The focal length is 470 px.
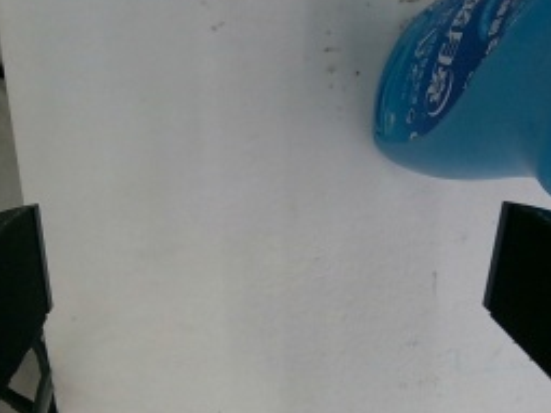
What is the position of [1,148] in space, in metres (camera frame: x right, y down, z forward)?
(-0.229, -0.049, 0.366)

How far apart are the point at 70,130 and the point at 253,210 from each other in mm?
114

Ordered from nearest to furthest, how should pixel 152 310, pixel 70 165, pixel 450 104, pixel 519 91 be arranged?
pixel 519 91 < pixel 450 104 < pixel 70 165 < pixel 152 310

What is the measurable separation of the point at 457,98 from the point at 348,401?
20.1 cm

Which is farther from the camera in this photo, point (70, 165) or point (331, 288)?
point (331, 288)

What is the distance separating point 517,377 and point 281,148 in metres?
0.203

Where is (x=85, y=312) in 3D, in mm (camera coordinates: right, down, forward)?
(-114, 63, 271)

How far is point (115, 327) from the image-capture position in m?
0.275

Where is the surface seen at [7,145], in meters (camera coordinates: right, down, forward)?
(-0.225, -0.051, 0.368)

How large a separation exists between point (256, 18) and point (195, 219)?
4.59 inches

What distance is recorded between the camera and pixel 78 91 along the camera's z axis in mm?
249

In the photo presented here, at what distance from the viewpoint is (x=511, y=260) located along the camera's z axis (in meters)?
0.098

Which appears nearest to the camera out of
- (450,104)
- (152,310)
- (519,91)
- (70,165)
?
(519,91)

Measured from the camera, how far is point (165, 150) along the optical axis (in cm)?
26.0

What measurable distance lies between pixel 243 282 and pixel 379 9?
170 mm

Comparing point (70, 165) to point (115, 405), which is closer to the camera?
point (70, 165)

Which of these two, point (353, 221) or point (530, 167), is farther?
point (353, 221)

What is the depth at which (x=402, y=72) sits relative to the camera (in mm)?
233

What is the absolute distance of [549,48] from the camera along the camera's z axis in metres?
0.136

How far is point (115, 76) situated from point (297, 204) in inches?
4.92

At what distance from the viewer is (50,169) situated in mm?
254

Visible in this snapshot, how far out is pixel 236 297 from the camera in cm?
28.0

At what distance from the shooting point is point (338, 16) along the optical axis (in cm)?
25.8
